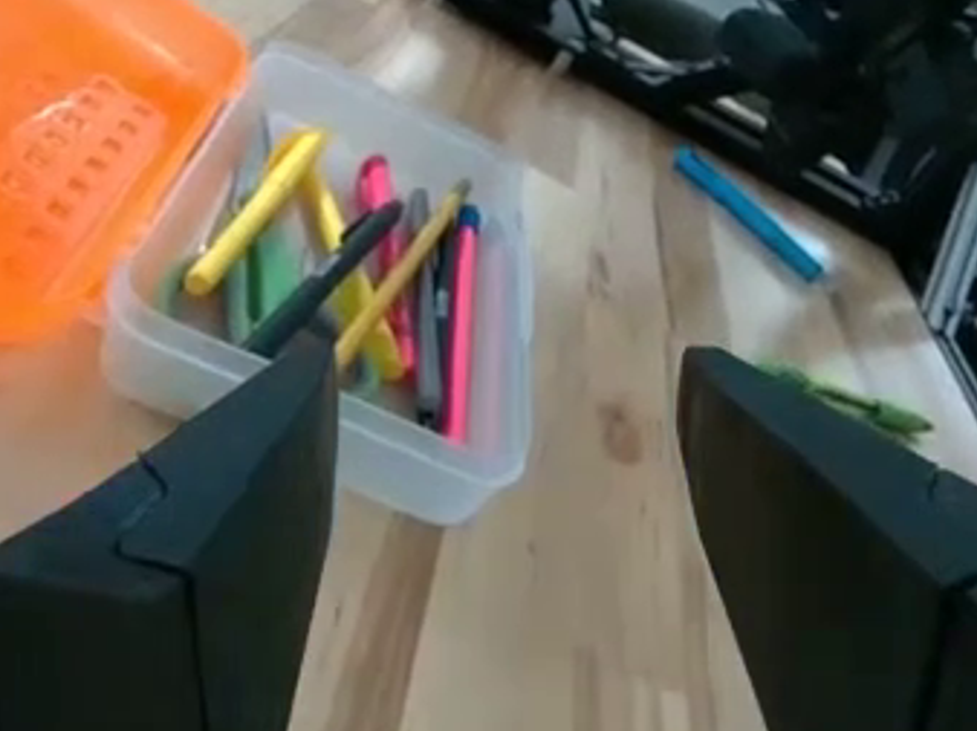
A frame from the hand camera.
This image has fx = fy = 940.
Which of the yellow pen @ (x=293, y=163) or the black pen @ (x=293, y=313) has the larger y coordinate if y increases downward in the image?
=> The black pen
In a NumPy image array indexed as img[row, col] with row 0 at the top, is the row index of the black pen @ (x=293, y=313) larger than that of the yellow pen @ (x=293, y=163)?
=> Yes
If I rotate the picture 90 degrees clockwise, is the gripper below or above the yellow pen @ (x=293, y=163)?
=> Below
